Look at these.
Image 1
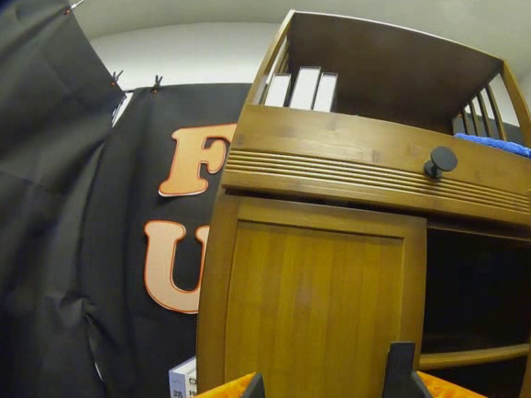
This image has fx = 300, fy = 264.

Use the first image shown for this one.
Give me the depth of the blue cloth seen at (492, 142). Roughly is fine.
0.40 metres
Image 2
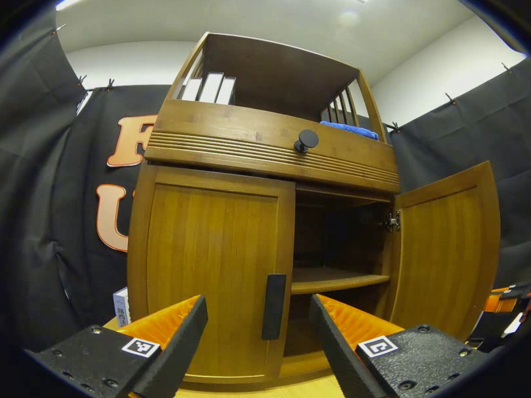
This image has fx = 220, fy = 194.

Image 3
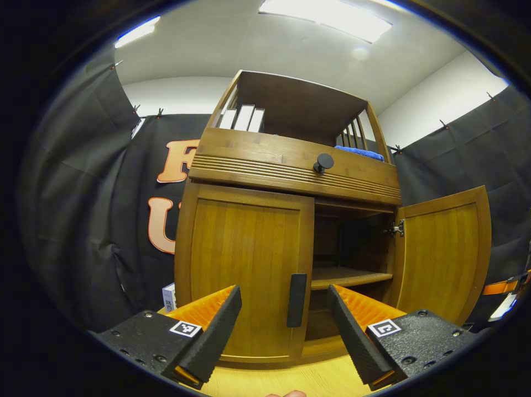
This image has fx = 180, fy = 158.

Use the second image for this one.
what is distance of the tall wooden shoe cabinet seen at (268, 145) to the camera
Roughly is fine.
0.37 metres
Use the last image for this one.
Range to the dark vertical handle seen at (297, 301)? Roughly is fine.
0.28 metres
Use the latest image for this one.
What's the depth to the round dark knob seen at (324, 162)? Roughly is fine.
0.35 metres
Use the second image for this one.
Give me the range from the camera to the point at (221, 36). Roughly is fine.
0.51 metres
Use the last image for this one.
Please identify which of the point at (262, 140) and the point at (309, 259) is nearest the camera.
the point at (309, 259)
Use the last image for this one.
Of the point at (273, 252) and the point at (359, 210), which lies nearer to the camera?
the point at (273, 252)
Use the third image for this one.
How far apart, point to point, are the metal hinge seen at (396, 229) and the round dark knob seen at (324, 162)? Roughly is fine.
0.29 metres
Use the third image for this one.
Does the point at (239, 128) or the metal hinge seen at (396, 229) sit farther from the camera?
the point at (239, 128)
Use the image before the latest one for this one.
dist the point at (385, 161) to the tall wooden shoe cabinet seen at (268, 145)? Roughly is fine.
0.29 metres
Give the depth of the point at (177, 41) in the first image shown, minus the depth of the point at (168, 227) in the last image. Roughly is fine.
0.75 metres
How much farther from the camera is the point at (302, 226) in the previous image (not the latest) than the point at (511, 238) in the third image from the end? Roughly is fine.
0.41 metres
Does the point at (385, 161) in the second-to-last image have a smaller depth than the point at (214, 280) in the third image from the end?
no
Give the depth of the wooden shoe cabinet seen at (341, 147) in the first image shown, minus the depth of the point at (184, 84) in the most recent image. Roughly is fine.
-0.90 metres
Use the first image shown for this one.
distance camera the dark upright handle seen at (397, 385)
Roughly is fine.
0.24 metres
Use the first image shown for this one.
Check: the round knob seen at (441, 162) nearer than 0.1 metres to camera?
no
